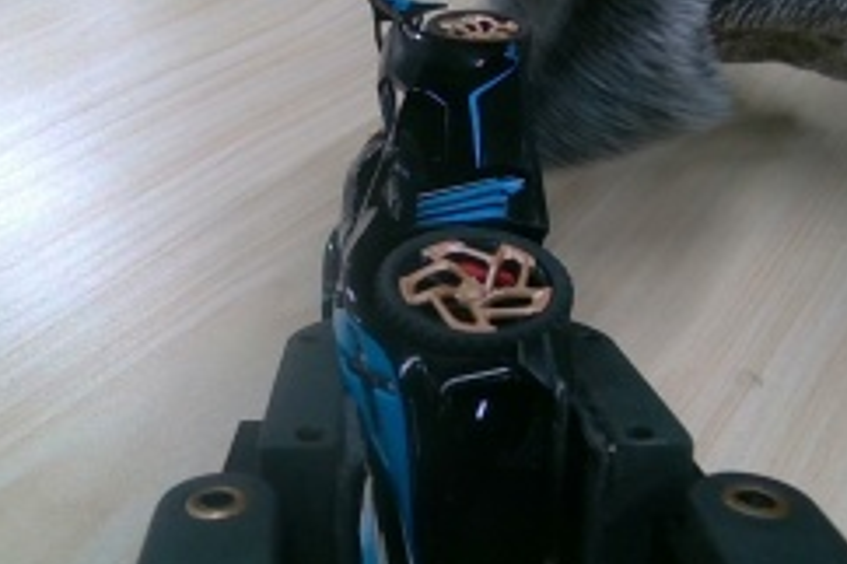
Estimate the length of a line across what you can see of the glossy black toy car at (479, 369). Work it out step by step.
True size ≈ 2.5 cm
Opposite edges: (341, 369), (565, 369)
Apparent size = 565 − 341 = 224 px
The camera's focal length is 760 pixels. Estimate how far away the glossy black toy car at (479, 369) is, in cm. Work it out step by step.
Depth = focal length × true size ÷ apparent size = 760 × 2.5 ÷ 224 = 8.5 cm
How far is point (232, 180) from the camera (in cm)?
23.3
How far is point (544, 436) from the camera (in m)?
0.079
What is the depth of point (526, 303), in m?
0.084
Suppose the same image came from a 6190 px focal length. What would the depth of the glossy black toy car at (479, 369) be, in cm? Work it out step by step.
Depth = focal length × true size ÷ apparent size = 6190 × 2.5 ÷ 224 = 69.1 cm
